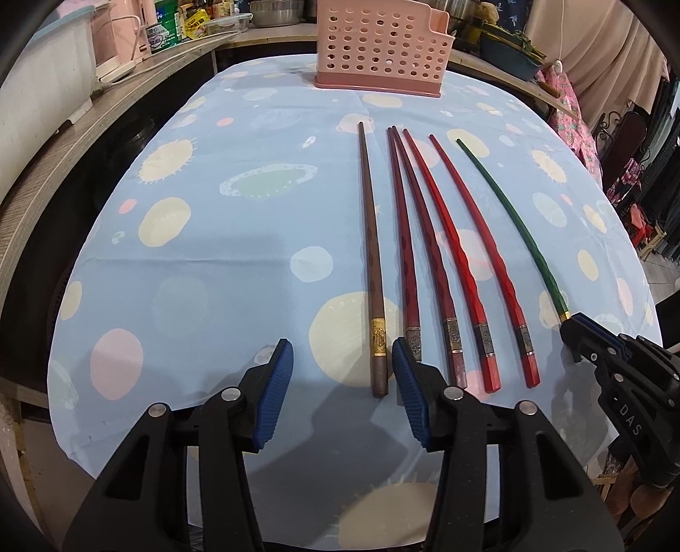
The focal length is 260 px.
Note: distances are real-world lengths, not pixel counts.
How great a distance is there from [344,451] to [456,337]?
8.2 centimetres

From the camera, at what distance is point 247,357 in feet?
0.397

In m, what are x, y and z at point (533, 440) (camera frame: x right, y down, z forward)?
(0.055, 0.048, 0.048)

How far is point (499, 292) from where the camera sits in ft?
0.485

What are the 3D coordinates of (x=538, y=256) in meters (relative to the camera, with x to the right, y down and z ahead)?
(0.158, -0.015, 0.165)

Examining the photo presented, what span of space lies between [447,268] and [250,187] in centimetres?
14.9

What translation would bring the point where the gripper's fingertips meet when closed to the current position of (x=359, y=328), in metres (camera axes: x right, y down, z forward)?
(0.010, -0.008, 0.003)

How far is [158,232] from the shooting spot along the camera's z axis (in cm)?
15.4

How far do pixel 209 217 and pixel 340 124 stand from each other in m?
0.158

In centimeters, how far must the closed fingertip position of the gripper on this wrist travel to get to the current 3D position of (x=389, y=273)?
5.0

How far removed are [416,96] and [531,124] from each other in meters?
0.242

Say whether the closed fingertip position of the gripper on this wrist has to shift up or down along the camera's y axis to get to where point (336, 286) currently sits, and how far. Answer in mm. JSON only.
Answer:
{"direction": "up", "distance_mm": 29}

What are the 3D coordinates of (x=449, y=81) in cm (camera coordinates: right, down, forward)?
(20.8, -37.0, 36.5)

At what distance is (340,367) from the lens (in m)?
0.122

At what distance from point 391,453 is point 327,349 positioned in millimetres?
62

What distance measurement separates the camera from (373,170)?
19.5 cm

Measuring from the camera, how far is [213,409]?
66mm

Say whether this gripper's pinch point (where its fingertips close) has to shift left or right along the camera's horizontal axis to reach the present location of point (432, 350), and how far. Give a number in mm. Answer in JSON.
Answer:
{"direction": "right", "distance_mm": 49}

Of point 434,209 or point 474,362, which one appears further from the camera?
point 434,209

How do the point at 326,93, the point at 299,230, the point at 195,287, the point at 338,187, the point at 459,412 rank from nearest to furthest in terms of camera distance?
the point at 459,412
the point at 195,287
the point at 299,230
the point at 338,187
the point at 326,93

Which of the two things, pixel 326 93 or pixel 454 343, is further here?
pixel 326 93

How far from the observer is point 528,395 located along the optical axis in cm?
11.5

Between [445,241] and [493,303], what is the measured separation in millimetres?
52

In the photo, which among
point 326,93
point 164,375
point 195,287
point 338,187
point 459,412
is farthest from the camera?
point 326,93

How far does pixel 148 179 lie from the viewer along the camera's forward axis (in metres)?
0.183

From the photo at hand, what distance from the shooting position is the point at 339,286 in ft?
0.473
